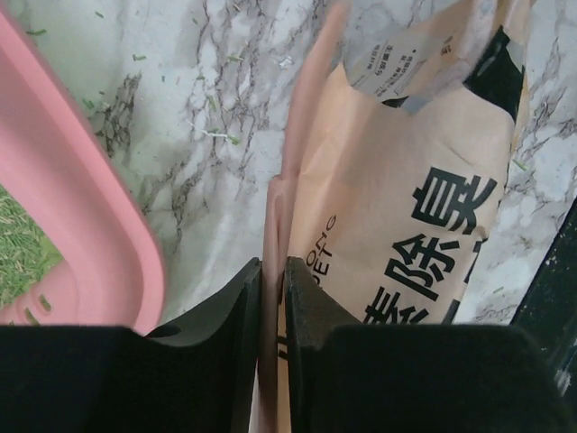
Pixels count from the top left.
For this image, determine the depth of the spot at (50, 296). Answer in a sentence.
The spot at (50, 296) is at a depth of 8.0 inches.
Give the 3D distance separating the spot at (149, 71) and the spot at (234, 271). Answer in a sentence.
The spot at (149, 71) and the spot at (234, 271) sit about 6.9 inches from each other.
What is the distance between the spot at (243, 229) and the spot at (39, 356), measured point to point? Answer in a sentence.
As the crow flies, the spot at (243, 229) to the spot at (39, 356) is 10.3 inches.
